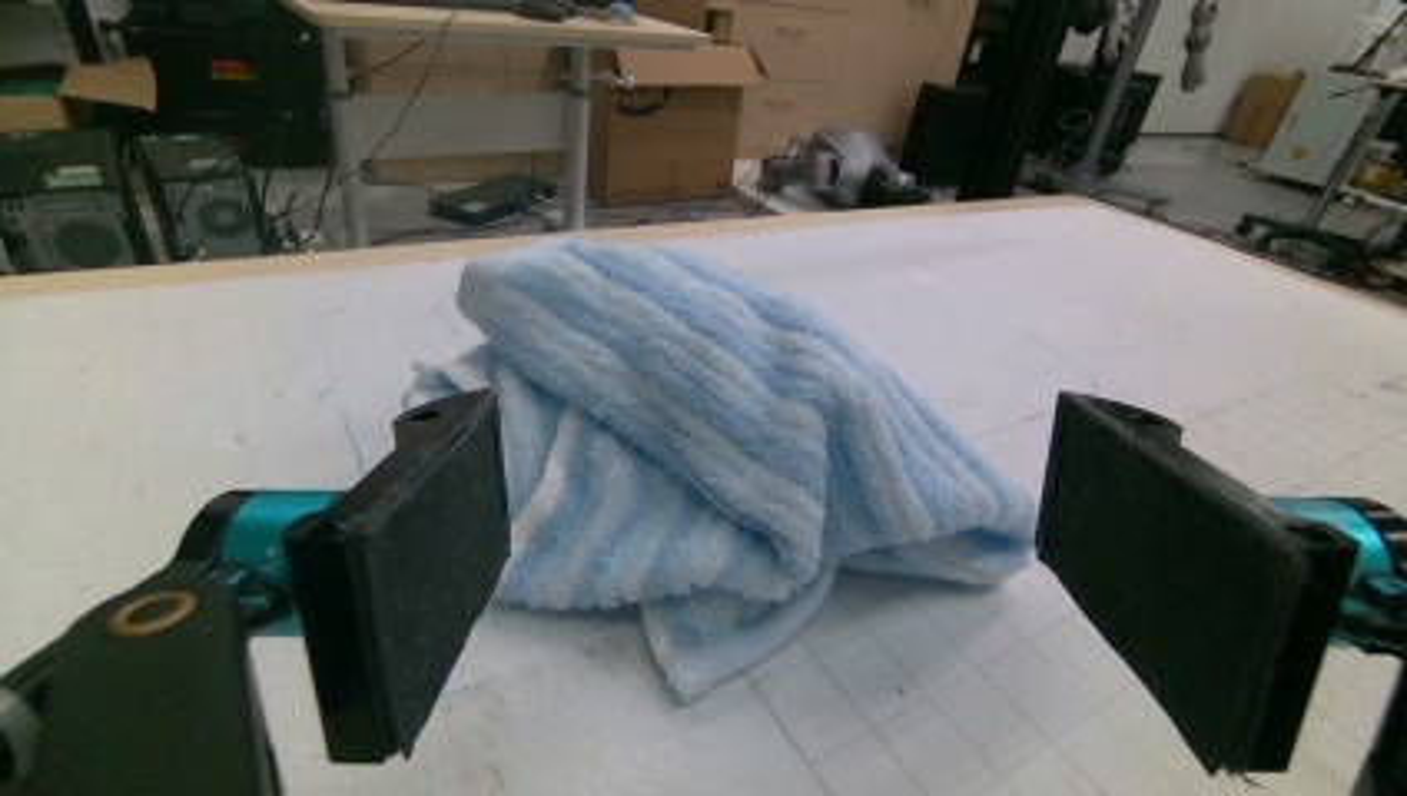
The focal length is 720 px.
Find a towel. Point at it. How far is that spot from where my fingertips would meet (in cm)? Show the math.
Where the fingertips would meet: pixel (765, 445), depth ≈ 11.4 cm
Towel: pixel (731, 465), depth ≈ 18.4 cm
Forward = object depth - fingertip depth = 18.4 - 11.4 = 7.0 cm
Right of the fingertips ≈ -0.3 cm
Down from the fingertips ≈ 1.0 cm
Distance = √(forward² + right² + down²) = √(7.0² + (-0.3)² + 1.0²) = 7.1 cm
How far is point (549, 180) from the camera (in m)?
2.375
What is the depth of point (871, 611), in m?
0.209
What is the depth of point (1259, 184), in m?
3.625
